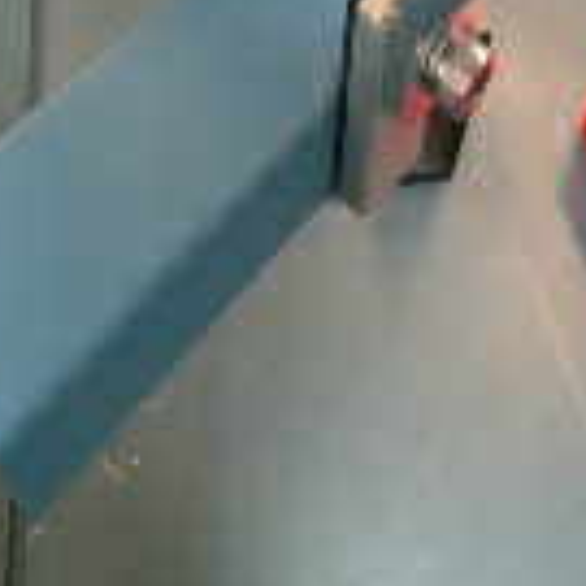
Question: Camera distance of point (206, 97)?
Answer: about 12.4 cm

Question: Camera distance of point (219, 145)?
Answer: about 12.0 cm

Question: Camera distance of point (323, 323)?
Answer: about 32.3 cm

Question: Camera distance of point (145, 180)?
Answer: about 11.7 cm

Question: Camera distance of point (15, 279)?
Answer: about 10.8 cm

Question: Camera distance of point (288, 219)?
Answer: about 13.5 cm

